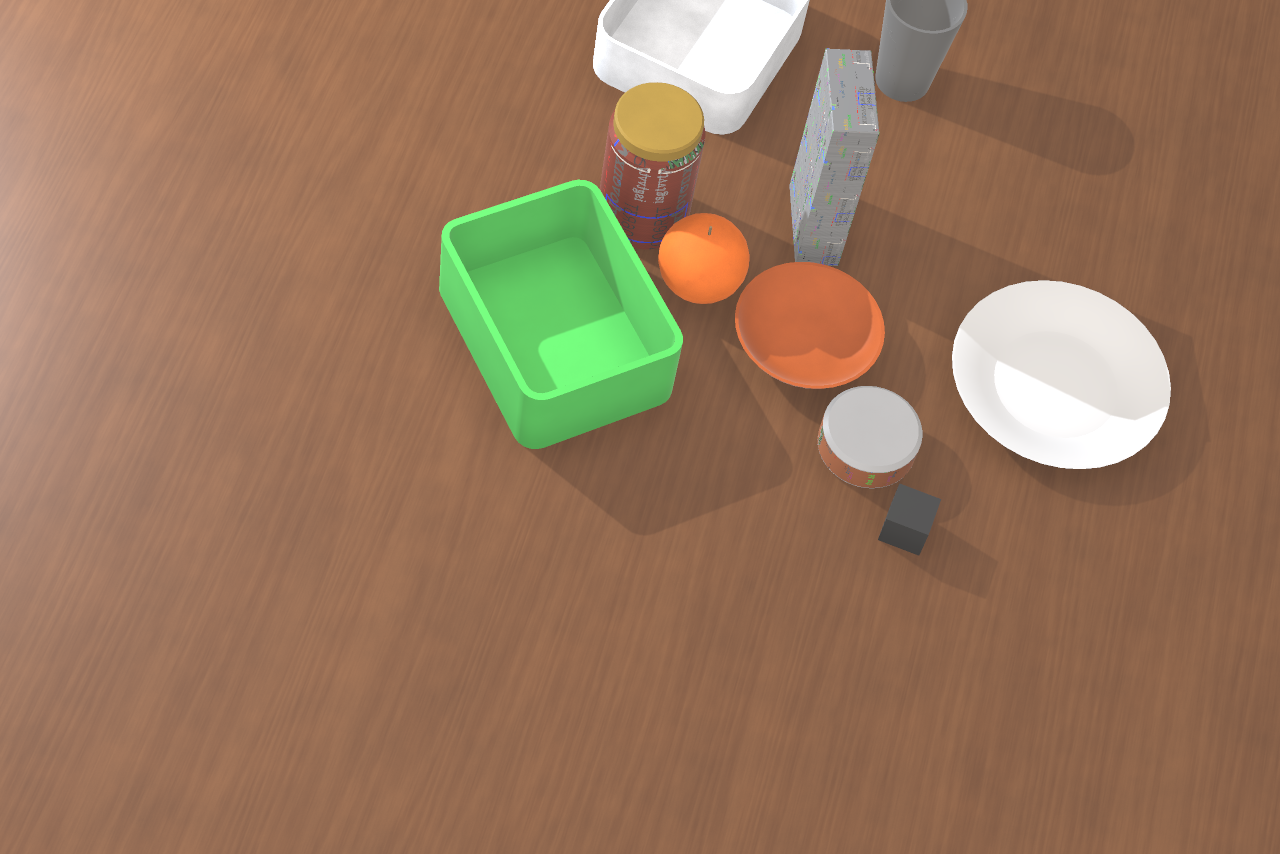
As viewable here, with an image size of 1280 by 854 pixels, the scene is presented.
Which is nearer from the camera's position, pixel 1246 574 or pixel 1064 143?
pixel 1246 574

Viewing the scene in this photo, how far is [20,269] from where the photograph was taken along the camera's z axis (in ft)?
6.287

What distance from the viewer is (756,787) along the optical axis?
1743 mm

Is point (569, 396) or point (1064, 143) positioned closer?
point (569, 396)

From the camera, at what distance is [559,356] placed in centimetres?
192.4

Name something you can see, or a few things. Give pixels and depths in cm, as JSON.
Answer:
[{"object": "cup", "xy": [915, 44], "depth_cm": 203.1}, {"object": "block", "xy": [909, 519], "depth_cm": 183.8}]

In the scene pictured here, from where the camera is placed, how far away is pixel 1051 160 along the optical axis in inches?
82.48

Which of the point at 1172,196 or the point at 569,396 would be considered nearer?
the point at 569,396

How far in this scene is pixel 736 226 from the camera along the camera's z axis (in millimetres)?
2018

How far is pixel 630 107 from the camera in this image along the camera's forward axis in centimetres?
189.3

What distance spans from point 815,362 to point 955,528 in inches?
7.57

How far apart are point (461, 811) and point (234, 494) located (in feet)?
1.082

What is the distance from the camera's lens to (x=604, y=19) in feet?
6.762

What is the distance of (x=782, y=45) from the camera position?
6.808 feet

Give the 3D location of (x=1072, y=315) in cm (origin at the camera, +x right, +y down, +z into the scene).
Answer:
(38.5, -9.9, 199.2)

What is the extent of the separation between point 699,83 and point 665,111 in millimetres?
138

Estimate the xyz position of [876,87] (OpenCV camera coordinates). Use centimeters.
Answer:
(22.4, -32.1, 211.8)

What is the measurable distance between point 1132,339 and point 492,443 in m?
0.575
